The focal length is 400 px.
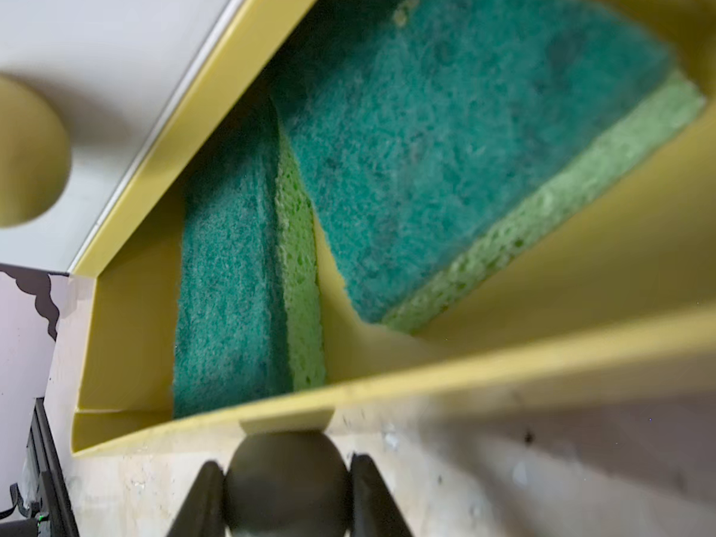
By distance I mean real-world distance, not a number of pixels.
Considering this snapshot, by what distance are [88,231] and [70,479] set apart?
37.7 centimetres

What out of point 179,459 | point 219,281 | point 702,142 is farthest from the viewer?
point 179,459

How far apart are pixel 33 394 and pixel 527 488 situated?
0.775m

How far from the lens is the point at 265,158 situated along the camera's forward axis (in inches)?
5.39

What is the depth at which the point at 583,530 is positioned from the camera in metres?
0.092

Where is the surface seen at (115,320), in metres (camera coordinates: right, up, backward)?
(-0.109, -0.022, -0.163)

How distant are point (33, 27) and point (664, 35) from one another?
11.0 cm

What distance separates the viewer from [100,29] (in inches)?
2.66

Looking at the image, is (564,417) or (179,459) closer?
(564,417)

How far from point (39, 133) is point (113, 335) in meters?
0.117

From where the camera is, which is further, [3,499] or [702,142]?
[3,499]

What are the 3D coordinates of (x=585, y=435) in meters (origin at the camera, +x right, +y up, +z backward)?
(0.045, -0.032, -0.094)

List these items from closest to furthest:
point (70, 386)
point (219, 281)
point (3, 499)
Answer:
point (219, 281), point (70, 386), point (3, 499)

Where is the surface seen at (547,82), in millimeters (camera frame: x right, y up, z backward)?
(30, 28, -72)

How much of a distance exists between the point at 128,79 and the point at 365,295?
0.070 metres

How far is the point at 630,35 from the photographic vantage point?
0.065 meters

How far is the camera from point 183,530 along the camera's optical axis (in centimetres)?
6.9

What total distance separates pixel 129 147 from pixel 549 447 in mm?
120

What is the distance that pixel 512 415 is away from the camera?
10.3cm

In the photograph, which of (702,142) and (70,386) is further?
(70,386)

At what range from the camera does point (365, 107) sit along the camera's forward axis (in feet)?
0.330

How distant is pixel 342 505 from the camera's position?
85mm

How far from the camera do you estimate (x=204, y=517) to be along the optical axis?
7.3 centimetres
